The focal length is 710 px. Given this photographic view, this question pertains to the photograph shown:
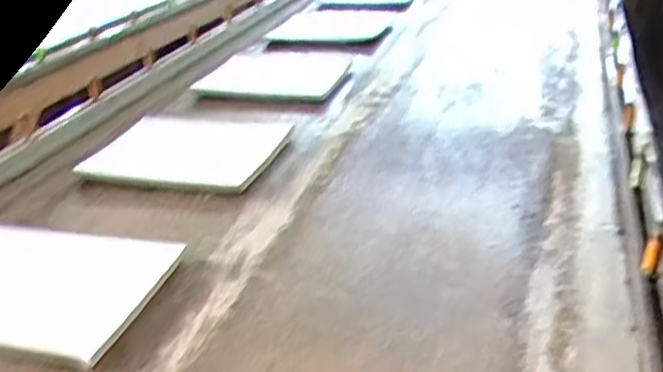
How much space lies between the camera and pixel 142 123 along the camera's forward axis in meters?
1.234

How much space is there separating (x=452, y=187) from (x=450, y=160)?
0.097 metres

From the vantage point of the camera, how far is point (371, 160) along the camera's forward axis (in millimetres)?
1063

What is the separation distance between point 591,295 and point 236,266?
38.2cm

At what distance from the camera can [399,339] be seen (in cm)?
66.3

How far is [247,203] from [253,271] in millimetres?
166

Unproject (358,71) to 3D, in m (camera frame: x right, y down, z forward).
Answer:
(0.056, -0.240, 1.476)

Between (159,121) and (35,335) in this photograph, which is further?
(159,121)

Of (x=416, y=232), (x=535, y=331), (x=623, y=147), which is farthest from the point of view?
(x=623, y=147)

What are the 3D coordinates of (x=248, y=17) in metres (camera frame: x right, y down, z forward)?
(-0.221, -0.449, 1.886)

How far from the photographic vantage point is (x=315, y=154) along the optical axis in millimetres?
1055

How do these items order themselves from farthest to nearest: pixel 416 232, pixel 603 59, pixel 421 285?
pixel 603 59
pixel 416 232
pixel 421 285

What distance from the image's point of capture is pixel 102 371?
66.1 cm

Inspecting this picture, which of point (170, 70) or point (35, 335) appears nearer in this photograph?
point (35, 335)

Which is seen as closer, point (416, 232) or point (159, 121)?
point (416, 232)

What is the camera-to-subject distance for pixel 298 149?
3.538ft

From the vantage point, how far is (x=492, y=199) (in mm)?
908

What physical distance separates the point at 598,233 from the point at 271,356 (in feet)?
1.359

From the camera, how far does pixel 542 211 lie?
881 mm

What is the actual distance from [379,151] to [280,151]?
0.504 feet

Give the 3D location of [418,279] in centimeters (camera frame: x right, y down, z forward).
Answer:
(9.0, 9.7, 73.5)

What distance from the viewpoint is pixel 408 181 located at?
0.967 metres

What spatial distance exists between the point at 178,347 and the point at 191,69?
93.0 cm
